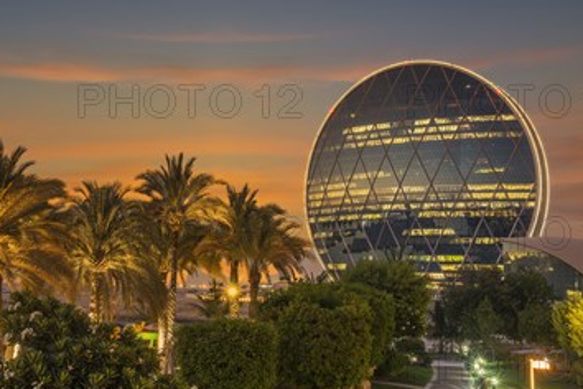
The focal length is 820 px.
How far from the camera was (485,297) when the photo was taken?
248ft

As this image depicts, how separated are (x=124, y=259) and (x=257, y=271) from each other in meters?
12.2

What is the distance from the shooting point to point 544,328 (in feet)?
217

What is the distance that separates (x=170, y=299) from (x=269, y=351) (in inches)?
671

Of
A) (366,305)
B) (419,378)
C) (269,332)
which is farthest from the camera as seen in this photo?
(419,378)

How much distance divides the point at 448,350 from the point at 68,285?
5342 cm

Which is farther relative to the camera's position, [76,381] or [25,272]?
[25,272]

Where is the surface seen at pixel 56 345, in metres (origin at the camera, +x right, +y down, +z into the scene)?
(-5.33, 3.42, 18.61)

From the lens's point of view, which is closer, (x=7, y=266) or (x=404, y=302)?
(x=7, y=266)

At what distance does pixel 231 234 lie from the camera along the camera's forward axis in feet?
159

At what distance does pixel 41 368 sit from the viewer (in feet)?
58.4

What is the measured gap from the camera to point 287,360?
1276 inches

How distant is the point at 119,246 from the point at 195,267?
43.8ft

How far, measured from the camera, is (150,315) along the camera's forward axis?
42334 millimetres

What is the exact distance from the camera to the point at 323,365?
31.8 metres

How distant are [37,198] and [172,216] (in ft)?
36.8

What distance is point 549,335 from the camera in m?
65.9

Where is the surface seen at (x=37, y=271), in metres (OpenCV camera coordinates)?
(-10.31, 3.11, 33.02)

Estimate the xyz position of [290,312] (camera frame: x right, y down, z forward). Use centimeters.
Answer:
(-6, 474, 3365)

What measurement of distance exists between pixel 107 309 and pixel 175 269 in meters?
4.75

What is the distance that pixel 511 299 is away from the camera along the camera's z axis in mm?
78660

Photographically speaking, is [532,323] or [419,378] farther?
[532,323]

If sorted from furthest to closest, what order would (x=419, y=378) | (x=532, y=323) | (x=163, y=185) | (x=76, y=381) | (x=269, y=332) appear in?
(x=532, y=323), (x=419, y=378), (x=163, y=185), (x=269, y=332), (x=76, y=381)
